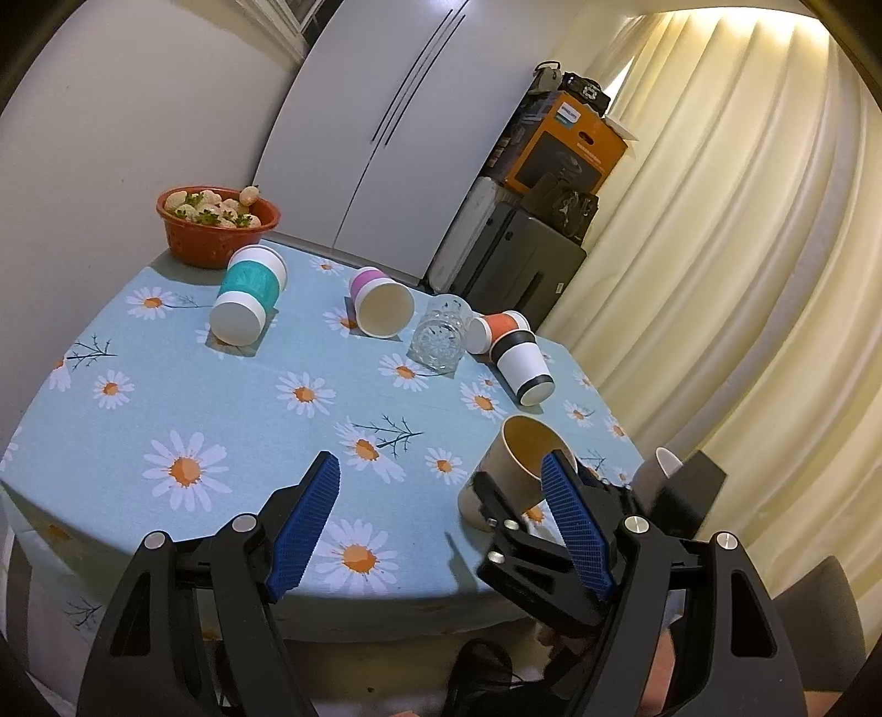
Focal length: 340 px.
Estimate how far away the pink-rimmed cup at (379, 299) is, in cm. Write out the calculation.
Real size ≈ 7.2 cm
Edge pixels: (361, 328), (393, 279)
Size in pixels = √((393 - 361)² + (328 - 279)²) = 59 px
Depth = focal length × real size / size in pixels = 340 × 7.2 / 59 = 41.5 cm
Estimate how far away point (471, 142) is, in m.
1.371
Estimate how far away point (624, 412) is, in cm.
108.2
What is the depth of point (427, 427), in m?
0.341
